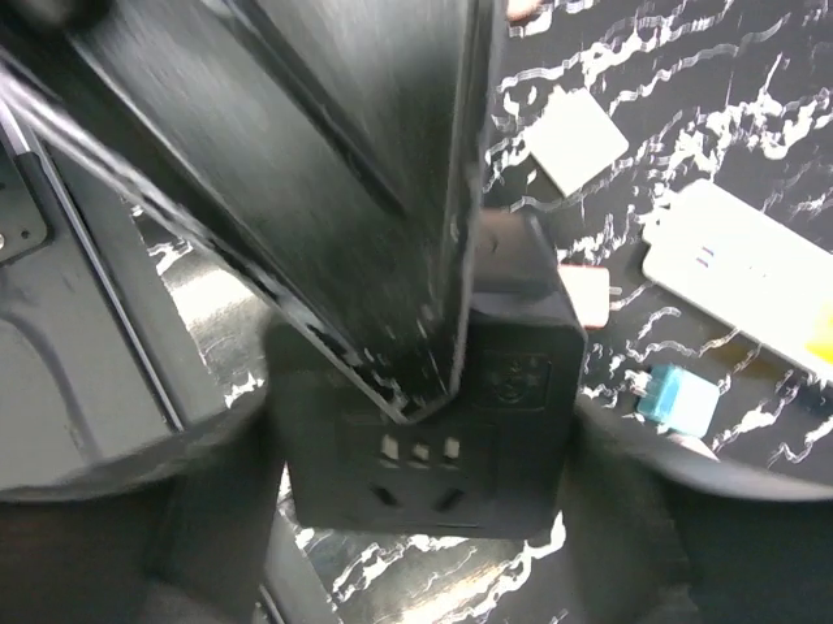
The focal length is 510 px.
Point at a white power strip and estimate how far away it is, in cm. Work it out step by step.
Position in the image: (719, 252)
Opposite edges: (726, 323), (784, 227)
Apparent size = sqrt((784 - 726)**2 + (323 - 227)**2) = 112 px
Real size ~ 8.6 cm
Depth = focal length * real size / apparent size = 510 * 8.6 / 112 = 39.2 cm
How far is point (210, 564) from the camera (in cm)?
9.0
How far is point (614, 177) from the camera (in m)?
0.415
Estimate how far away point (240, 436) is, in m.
0.105
